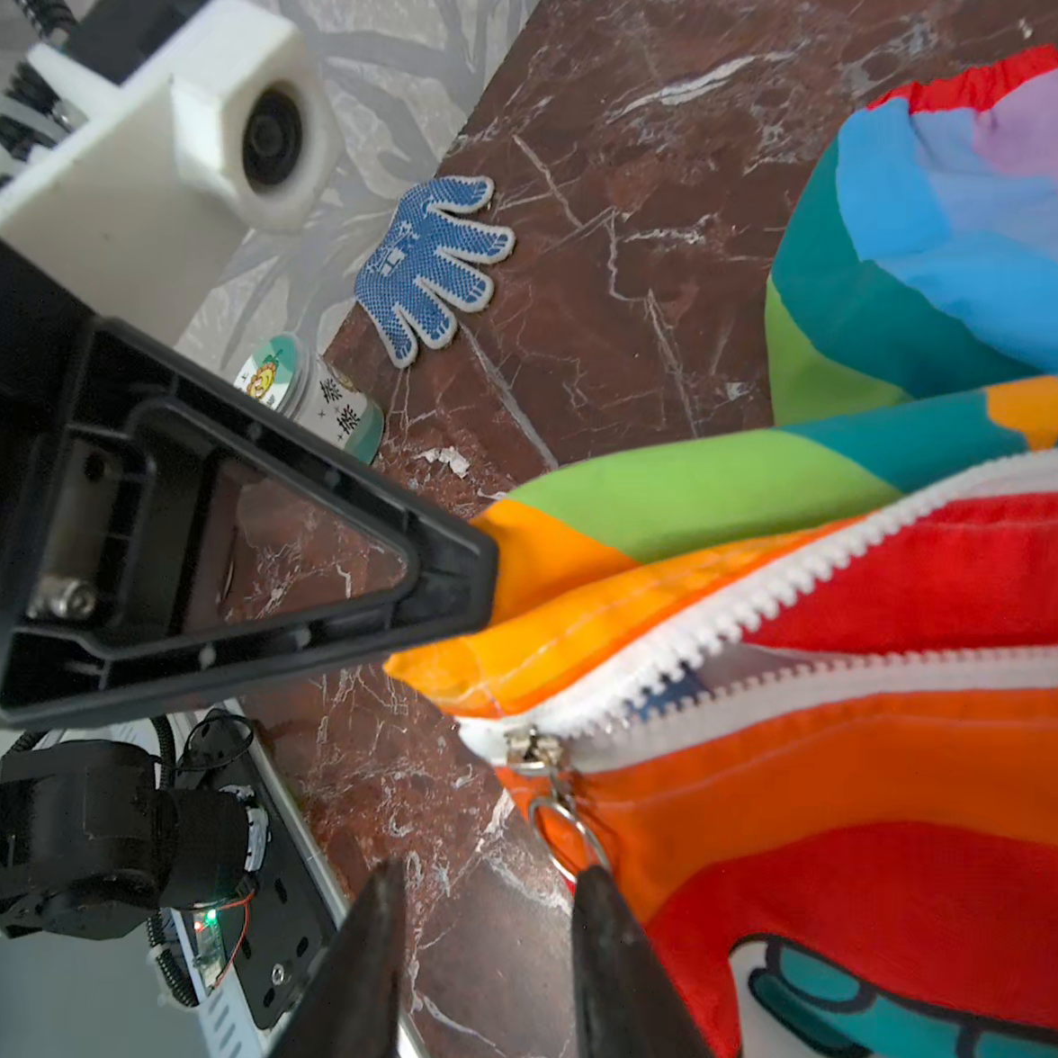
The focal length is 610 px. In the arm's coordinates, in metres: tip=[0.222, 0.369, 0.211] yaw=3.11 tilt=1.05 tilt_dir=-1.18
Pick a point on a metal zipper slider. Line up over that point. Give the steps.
Metal zipper slider: at (535, 751)
Where the gripper would land: (771, 867)
Error right in the picture ≈ 0.002 m
Error up in the picture ≈ 0.021 m
Picture right, in the arm's axes = (cos(yaw), sin(yaw)) = (cos(3.11), sin(3.11)) = (-1.000, 0.032)
Picture up, in the arm's axes = (-sin(yaw), cos(yaw)) = (-0.032, -1.000)
Move = error right * picture right + error up * picture up = 0.002 * (-1.000, 0.032) + 0.021 * (-0.032, -1.000) = (-0.003, -0.021) m
Target = tip + move = (0.222, 0.369) + (-0.003, -0.021) = (0.219, 0.348) m
Distance to move = sqrt((-0.003)^2 + (-0.021)^2) = 0.021 m
Lined up before moving (within 0.02 m)? 0.021 >= 0.02, so no
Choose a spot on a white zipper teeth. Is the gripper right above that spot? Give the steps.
White zipper teeth: at (589, 710)
Where the gripper would land: (771, 867)
Error right in the picture ≈ 0.017 m (as if seen from straight overhead; perspective puts the point's pixel left of the landing spot)
Error up in the picture ≈ 0.026 m
Picture right, in the arm's axes = (cos(yaw), sin(yaw)) = (cos(3.11), sin(3.11)) = (-1.000, 0.032)
Picture up, in the arm's axes = (-sin(yaw), cos(yaw)) = (-0.032, -1.000)
Move = error right * picture right + error up * picture up = 0.017 * (-1.000, 0.032) + 0.026 * (-0.032, -1.000) = (-0.018, -0.025) m
Target = tip + move = (0.222, 0.369) + (-0.018, -0.025) = (0.204, 0.344) m
Distance to move = sqrt((-0.018)^2 + (-0.025)^2) = 0.031 m
Lined up (within 0.02 m)? 0.031 >= 0.02, so no
